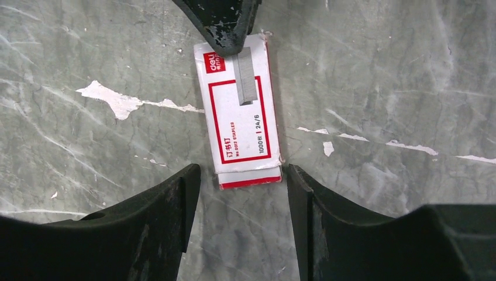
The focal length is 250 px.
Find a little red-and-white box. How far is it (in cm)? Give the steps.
Pixel: (241, 126)
Edges: (206, 116), (273, 107)
Size in the image = sqrt((273 - 206)^2 + (116 - 107)^2) = 68 px
Actual size: about 3.6 cm
Distance = focal length * actual size / size in the image = 250 * 3.6 / 68 = 13.2 cm
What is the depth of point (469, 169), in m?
0.148
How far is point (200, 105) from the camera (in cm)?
14.8
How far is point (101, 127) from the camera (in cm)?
15.3
